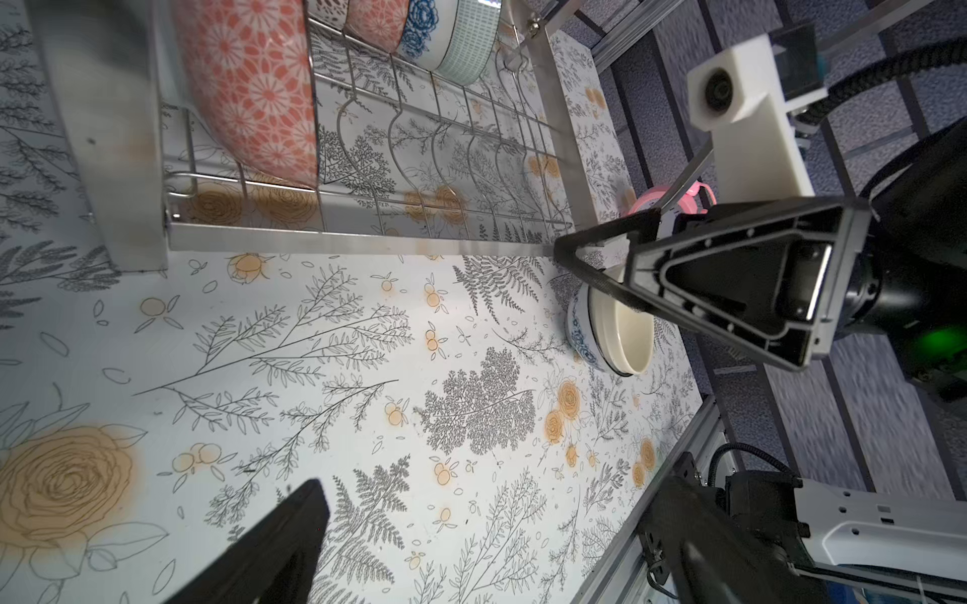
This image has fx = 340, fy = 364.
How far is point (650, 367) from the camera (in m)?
0.544
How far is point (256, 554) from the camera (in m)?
0.071
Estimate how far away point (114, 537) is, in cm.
15.1
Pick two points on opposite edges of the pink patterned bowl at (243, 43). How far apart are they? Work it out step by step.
Physical size ≈ 5.0 cm
Opposite edges: (192, 99), (311, 85)
Size in pixels = √((311 - 192)² + (99 - 85)²) = 120 px
